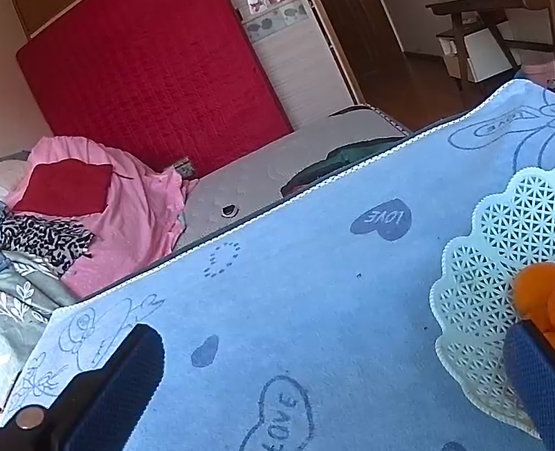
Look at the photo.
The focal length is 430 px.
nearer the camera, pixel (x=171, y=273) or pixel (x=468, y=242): pixel (x=468, y=242)
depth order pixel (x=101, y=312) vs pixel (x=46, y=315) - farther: pixel (x=46, y=315)
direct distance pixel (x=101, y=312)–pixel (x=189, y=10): 280.0 centimetres
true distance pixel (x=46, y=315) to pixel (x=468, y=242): 104.7 centimetres
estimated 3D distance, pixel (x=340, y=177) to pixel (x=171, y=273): 26.1 centimetres
